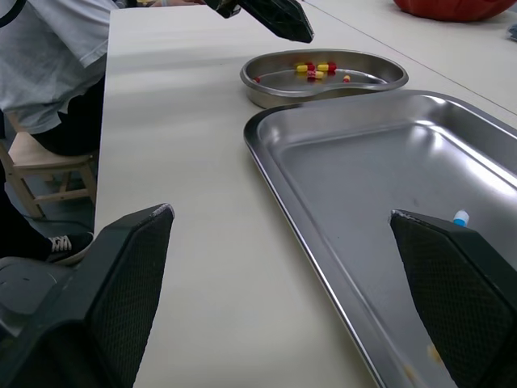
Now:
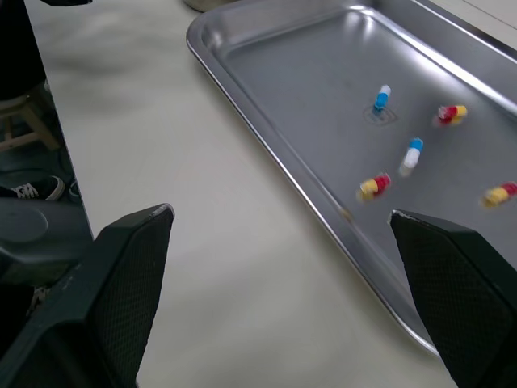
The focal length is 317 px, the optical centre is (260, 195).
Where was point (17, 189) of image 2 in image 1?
[54, 239]
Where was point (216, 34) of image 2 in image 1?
[274, 131]
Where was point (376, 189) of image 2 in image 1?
hidden
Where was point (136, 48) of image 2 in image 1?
[192, 134]
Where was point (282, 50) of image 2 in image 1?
[341, 155]
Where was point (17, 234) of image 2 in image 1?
[22, 302]
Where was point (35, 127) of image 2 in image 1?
[88, 184]
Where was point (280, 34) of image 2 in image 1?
[341, 138]
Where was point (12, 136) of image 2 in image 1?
[66, 189]
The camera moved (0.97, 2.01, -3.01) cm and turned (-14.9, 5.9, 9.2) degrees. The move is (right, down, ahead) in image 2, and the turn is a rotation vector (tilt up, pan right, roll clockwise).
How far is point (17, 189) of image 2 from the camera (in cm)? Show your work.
Same point in image 1: (54, 239)
Lens distortion: small
Without the rotation = (54, 239) rotated by (14.9, -5.9, -9.2) degrees = (12, 194)
Parallax in x = 12 − 17 = -5 px, too small to triangulate
Estimated depth ≈ 101.0 cm
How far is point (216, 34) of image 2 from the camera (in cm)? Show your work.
Same point in image 1: (274, 131)
Lens distortion: small
Without the rotation = (274, 131) rotated by (14.9, -5.9, -9.2) degrees = (223, 39)
Parallax in x = 223 − 216 = 7 px, too small to triangulate
Estimated depth ≈ 25.8 cm
